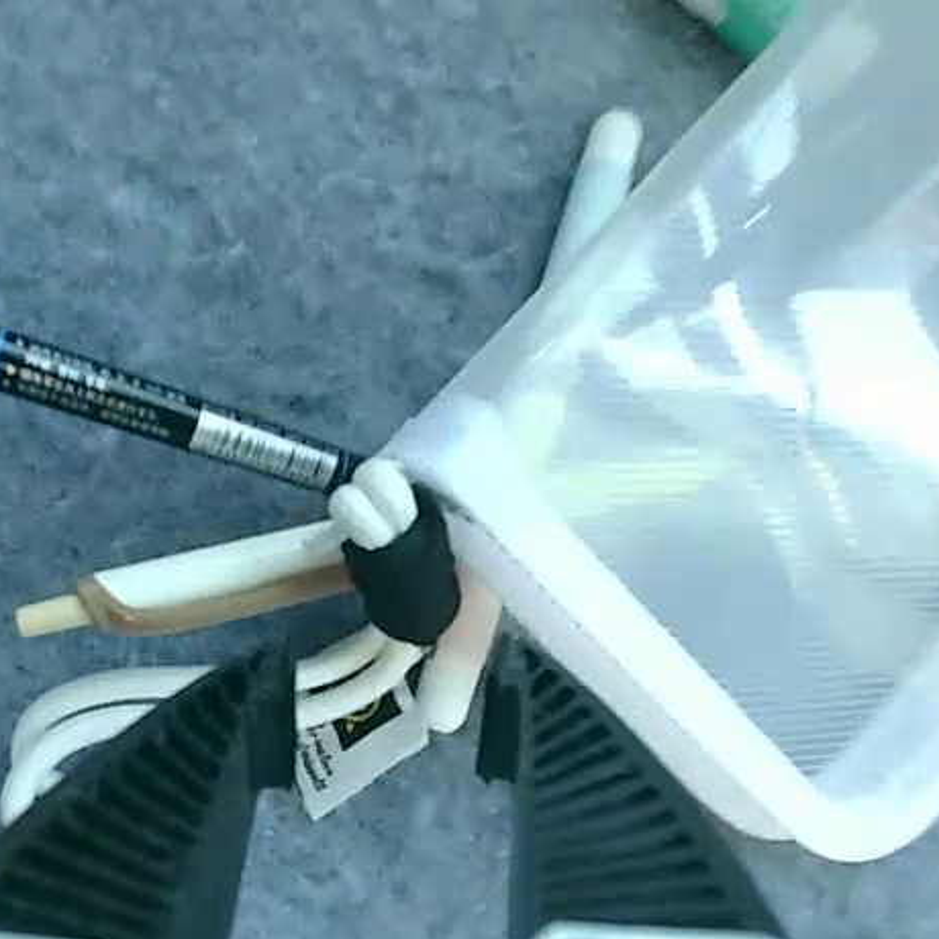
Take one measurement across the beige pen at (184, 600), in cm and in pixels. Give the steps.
True span ≈ 1.3 cm
Endpoints: (174, 556), (191, 630)
Span in the image = √((191 - 174)² + (630 - 556)²) = 76 px
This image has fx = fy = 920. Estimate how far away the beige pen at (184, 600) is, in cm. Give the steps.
Distance = focal length × true span / span in the image = 920 × 1.3 / 76 = 15.7 cm
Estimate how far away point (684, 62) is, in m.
0.218
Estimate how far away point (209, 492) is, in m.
0.191
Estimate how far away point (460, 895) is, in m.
0.180
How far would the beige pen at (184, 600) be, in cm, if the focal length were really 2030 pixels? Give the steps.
Distance = focal length × true span / span in the image = 2030 × 1.3 / 76 = 34.7 cm
